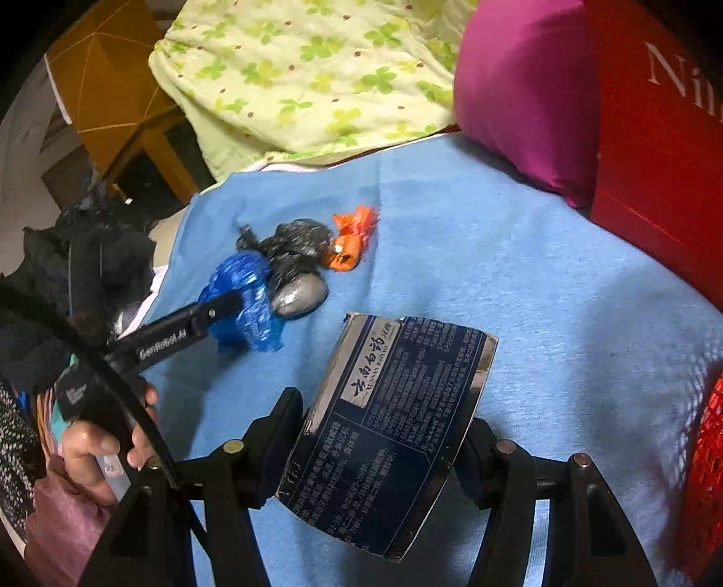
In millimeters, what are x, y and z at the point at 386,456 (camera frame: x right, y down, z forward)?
(7, 46, 85)

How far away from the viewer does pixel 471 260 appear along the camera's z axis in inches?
8.34

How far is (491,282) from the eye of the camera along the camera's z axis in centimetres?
19.2

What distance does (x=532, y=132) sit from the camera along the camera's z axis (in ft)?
0.671

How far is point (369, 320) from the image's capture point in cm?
10.6

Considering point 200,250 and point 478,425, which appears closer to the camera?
point 478,425

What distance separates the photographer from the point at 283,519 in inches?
5.40

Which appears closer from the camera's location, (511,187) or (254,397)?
(254,397)

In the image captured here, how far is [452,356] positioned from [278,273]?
187 mm

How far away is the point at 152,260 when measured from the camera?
60.3 centimetres

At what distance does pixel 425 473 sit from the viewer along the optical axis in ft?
0.260

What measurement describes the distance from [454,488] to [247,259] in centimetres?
23.4

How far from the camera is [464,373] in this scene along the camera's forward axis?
0.291 ft

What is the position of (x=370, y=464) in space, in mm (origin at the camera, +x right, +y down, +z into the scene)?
(2, 50, 85)

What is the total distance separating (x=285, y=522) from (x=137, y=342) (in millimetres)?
144

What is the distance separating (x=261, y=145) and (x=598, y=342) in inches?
37.50

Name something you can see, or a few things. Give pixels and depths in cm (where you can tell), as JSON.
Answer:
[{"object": "black bag", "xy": [294, 267], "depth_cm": 23.7}, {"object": "red mesh basket", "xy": [705, 474]}, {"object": "dark blue carton", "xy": [389, 434], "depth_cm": 8.8}, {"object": "blue bag", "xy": [249, 289], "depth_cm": 22.1}, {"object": "orange wrapper", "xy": [350, 244], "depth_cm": 25.3}]

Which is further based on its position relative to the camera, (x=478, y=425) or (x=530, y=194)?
(x=530, y=194)
